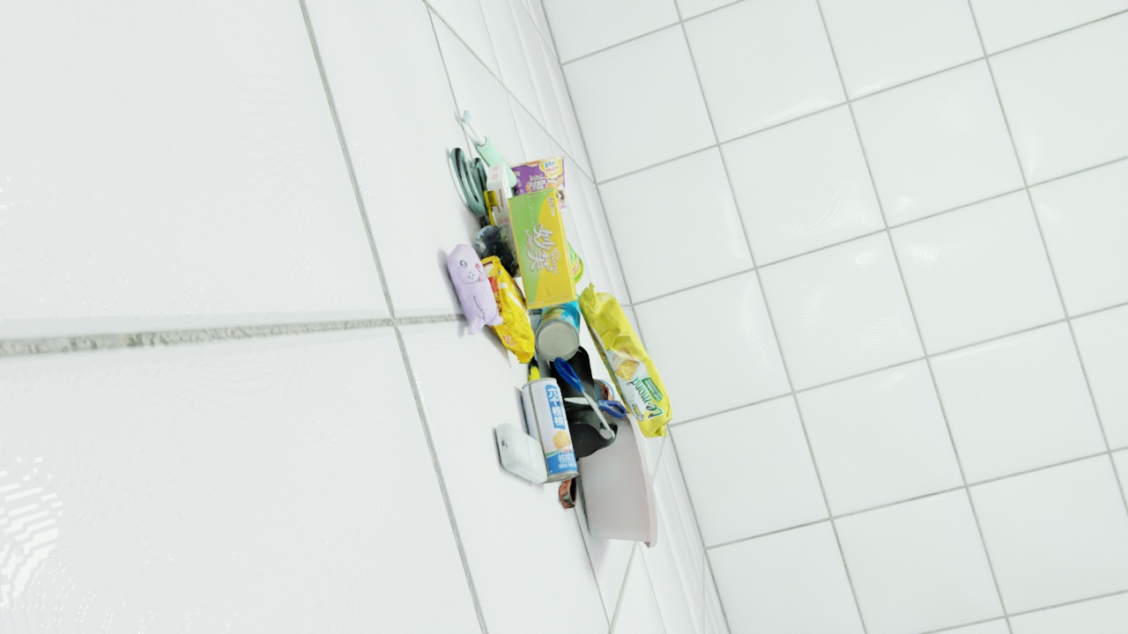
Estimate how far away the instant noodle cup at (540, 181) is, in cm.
149.7
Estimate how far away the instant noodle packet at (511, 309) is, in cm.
107.8
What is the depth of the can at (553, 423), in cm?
108.8
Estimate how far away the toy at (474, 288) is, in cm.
95.2
